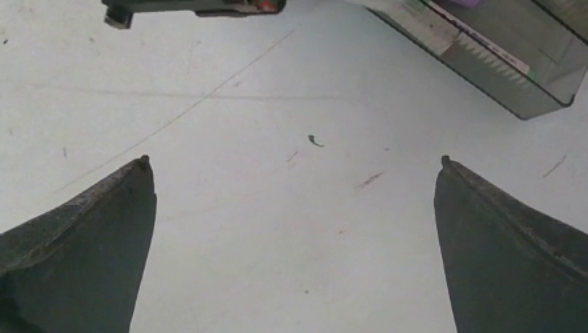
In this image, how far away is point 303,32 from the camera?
0.40 metres

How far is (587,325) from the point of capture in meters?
0.07

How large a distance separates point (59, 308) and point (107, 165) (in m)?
0.29

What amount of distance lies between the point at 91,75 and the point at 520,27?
28.8 centimetres

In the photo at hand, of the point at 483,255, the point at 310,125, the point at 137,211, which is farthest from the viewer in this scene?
the point at 310,125

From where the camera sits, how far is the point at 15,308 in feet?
0.25

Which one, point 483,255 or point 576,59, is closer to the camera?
point 483,255

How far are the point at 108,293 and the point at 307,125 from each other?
28.4 centimetres

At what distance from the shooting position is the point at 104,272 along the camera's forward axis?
0.11 metres

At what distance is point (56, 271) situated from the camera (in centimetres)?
8.9

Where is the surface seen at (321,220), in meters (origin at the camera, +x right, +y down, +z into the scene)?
(0.018, 0.035, 0.383)

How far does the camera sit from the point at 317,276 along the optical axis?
0.38 metres

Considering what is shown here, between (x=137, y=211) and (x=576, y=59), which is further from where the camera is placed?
(x=576, y=59)

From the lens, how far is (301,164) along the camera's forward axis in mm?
386

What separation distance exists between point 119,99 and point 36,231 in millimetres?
287

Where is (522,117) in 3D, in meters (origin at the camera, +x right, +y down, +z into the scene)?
(0.165, -0.035, 0.412)

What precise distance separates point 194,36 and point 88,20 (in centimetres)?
7.1

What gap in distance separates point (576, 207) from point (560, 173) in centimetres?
2.6

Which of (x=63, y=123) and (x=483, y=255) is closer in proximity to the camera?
(x=483, y=255)

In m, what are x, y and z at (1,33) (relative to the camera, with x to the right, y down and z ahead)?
(-0.189, -0.086, 0.365)

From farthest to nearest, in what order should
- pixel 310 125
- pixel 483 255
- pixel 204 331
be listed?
pixel 310 125
pixel 204 331
pixel 483 255

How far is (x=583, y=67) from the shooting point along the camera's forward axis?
0.37 m

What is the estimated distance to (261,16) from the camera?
394 millimetres
